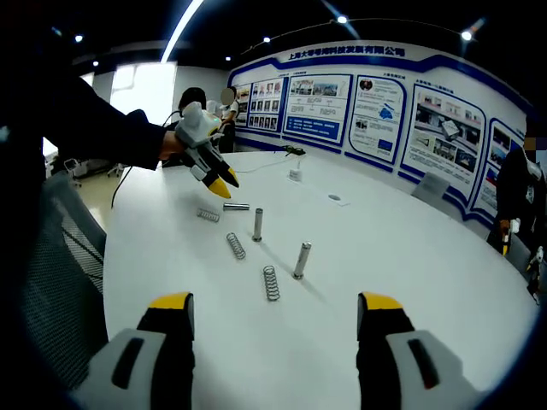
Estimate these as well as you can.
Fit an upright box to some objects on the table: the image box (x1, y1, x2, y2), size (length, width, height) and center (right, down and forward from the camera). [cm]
1. silver metal pin: [293, 242, 312, 279], [1.2, 0.5, 5.6], [3.6, 7.6, 22.4] cm

